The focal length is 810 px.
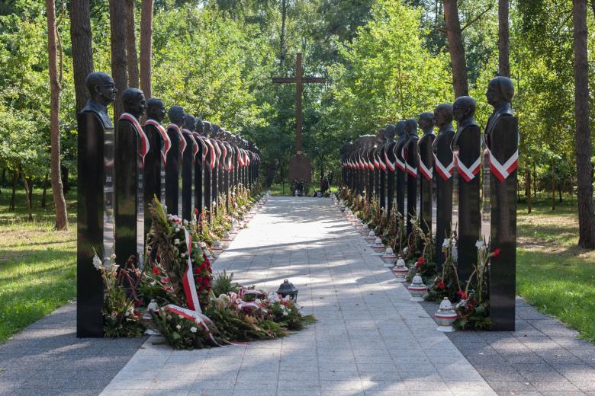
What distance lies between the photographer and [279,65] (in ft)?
194

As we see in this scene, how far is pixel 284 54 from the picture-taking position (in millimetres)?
58750

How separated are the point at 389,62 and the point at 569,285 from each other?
2184 centimetres

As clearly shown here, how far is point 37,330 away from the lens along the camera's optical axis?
7.63 meters

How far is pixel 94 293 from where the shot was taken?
7406 millimetres

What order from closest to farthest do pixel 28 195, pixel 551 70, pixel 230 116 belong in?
pixel 551 70 < pixel 28 195 < pixel 230 116

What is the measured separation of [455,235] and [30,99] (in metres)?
22.5

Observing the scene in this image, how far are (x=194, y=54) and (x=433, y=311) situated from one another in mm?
28012

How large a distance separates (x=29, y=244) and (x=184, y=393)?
13.2 meters

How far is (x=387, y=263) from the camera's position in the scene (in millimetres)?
13031

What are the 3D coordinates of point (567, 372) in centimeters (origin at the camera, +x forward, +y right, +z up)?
(609, 204, -132)

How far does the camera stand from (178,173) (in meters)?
12.6

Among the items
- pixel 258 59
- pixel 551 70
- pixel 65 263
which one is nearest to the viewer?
pixel 65 263

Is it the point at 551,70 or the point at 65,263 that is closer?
the point at 65,263

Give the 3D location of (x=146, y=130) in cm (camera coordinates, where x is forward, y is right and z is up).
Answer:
(1038, -195, 87)

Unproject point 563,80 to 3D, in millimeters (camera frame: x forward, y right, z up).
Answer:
(21984, 7256, 3217)

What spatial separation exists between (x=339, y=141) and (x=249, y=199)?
802 inches

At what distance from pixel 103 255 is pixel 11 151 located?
1872cm

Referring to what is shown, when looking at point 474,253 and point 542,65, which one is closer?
point 474,253

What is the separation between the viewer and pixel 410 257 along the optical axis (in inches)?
492

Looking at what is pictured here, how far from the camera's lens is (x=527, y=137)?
26.7 m

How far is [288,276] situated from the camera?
11.5 meters

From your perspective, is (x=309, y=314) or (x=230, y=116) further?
(x=230, y=116)
